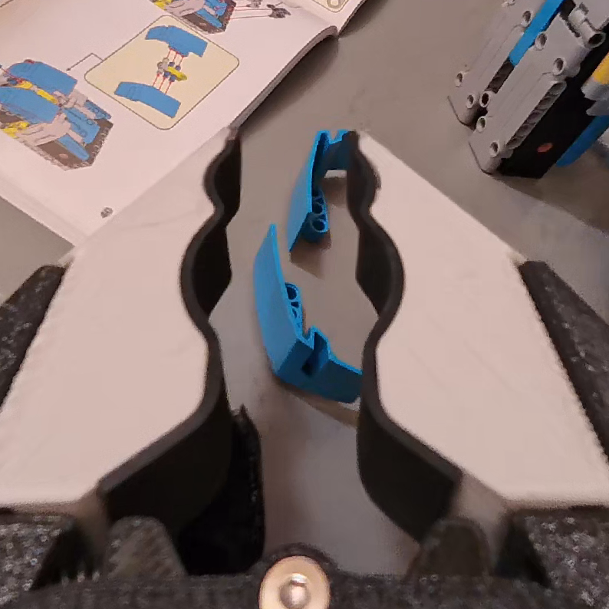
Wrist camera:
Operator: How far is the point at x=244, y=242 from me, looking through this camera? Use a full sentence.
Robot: The estimated depth of the point at x=244, y=242 from the camera is 220 mm.
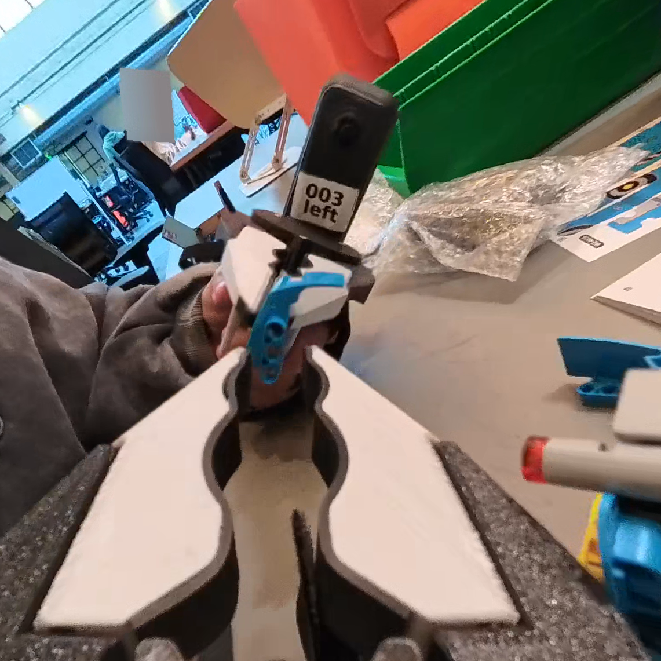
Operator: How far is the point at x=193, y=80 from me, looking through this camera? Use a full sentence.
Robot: The estimated depth of the point at x=193, y=80 from the camera is 1146 mm.
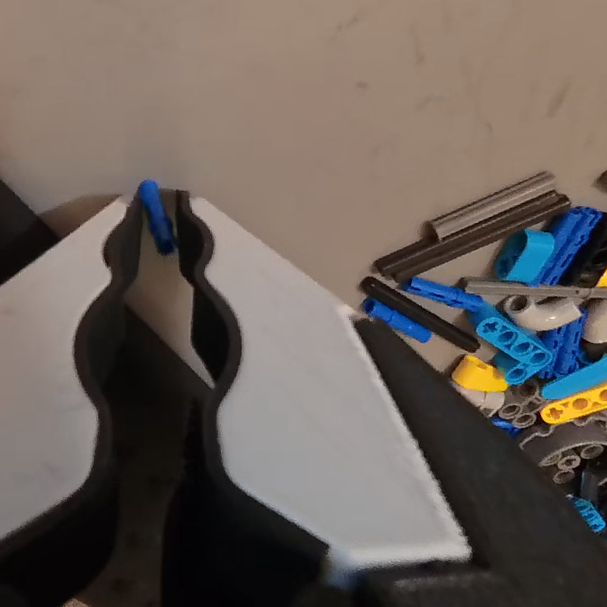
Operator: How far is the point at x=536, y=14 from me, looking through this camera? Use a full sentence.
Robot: The estimated depth of the point at x=536, y=14 from the camera is 147 mm.
